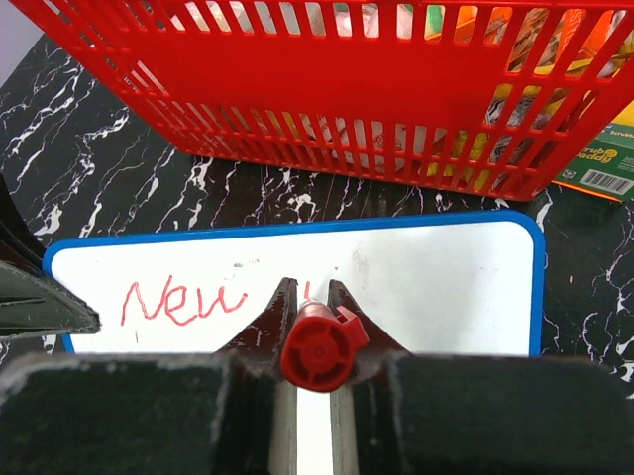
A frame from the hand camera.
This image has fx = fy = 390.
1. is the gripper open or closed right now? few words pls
closed on a red object
2. what depth is pixel (x=289, y=152) at
around 37.9cm
3. Estimate the camera's range to pixel (x=474, y=66).
around 21.8cm
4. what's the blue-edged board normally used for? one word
writing
5. Is distance camera to the red marker at (x=318, y=349) smaller than 4.2cm? (Y/N)
N
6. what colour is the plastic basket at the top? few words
bright red
